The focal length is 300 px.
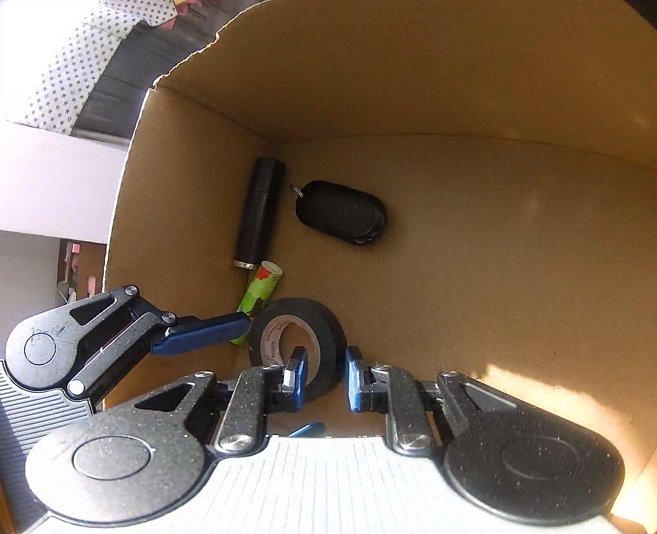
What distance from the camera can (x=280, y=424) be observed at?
18.8 cm

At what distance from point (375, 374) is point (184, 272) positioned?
134 mm

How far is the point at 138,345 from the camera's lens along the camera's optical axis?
4.80 inches

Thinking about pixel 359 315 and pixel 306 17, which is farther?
pixel 359 315

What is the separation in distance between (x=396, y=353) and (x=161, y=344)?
11.7 centimetres

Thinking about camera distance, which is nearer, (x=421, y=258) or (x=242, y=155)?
(x=421, y=258)

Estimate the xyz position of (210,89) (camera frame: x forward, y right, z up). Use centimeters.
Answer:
(12.6, -5.8, 9.7)

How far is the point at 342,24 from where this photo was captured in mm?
72

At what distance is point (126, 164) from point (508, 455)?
0.632 feet

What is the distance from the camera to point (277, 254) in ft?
0.65

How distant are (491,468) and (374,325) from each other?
0.11 meters

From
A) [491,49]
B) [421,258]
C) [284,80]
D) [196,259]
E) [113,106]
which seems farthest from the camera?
[113,106]

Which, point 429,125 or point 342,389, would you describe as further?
point 342,389

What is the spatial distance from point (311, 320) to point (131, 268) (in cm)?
10.6

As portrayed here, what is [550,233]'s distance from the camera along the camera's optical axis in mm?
111

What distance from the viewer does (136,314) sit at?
135 millimetres

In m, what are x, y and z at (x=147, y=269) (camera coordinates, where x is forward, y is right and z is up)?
(0.154, -0.102, 0.006)

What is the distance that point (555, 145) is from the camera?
0.11 metres

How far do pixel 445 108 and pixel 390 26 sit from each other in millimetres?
56

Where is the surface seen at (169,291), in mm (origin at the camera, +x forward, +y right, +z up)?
(169, -95, -7)

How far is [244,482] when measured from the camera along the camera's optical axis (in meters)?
0.05

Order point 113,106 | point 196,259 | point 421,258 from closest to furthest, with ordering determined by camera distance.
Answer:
point 421,258, point 196,259, point 113,106

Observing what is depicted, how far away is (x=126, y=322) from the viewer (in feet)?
0.45
